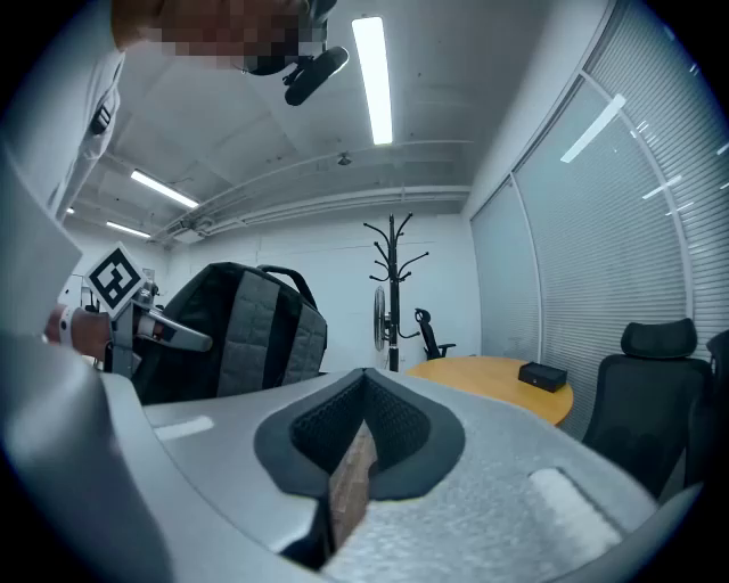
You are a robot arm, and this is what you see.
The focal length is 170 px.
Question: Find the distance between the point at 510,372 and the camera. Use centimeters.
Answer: 78.5 centimeters.

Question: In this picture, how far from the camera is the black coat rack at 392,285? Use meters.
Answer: 0.925 meters.

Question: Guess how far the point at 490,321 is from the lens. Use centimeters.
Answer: 188.6 centimeters.

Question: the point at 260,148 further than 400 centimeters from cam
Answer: No.

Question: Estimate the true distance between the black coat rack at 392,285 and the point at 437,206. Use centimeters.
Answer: 235.3 centimeters.

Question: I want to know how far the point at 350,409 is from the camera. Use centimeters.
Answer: 8.6 centimeters.

